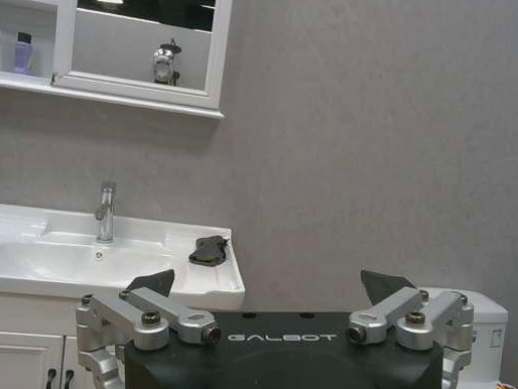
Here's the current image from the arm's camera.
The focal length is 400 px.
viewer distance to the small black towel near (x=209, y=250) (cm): 111
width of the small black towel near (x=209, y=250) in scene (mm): 85
